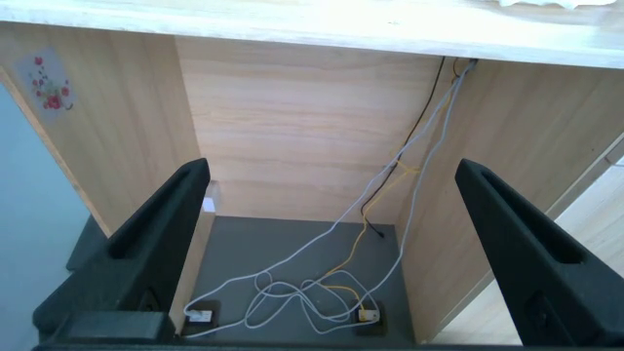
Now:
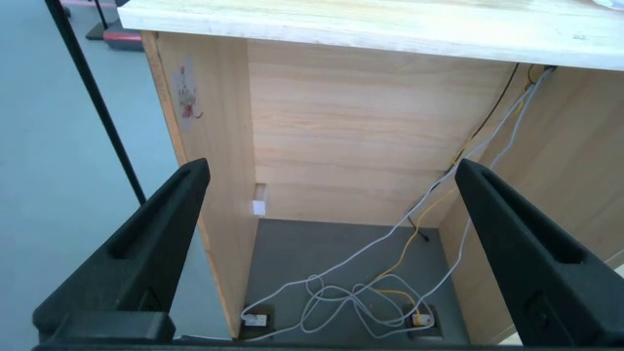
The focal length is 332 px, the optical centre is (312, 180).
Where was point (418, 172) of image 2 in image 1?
[365, 167]
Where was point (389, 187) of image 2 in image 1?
[339, 183]
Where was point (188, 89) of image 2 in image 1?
[52, 80]
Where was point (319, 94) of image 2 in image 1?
[253, 90]
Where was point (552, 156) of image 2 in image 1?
[474, 149]
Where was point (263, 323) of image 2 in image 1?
[208, 319]
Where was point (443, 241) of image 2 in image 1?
[397, 237]
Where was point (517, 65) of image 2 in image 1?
[443, 59]
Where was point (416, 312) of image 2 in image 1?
[361, 307]
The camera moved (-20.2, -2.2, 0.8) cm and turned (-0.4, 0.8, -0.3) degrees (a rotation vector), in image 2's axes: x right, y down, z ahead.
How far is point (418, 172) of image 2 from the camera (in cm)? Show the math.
Match in image 1: (365, 167)
Lens distortion: small
Corrected for the turn = (365, 167) rotated by (0.4, -0.8, 0.3) degrees = (360, 165)
Parallax in x = 360 - 418 = -58 px
Pixels from centre = 360 - 312 = 48 px
Depth = (focal length · move right - pixels from centre · move ahead) / parallax = (332 · (-20.2) - 48 · 0.8) / (-58) = (-6706.4 - 38.4) / (-58) = -6744.8 / (-58) = 116.3 cm
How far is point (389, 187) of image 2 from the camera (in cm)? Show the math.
Match in image 1: (339, 183)
Lens distortion: small
Corrected for the turn = (339, 183) rotated by (0.4, -0.8, 0.3) degrees = (334, 181)
Parallax in x = 334 - 389 = -55 px
Pixels from centre = 334 - 312 = 22 px
Depth = (focal length · move right - pixels from centre · move ahead) / parallax = (332 · (-20.2) - 22 · 0.8) / (-55) = (-6706.4 - 17.6) / (-55) = -6724 / (-55) = 122.3 cm
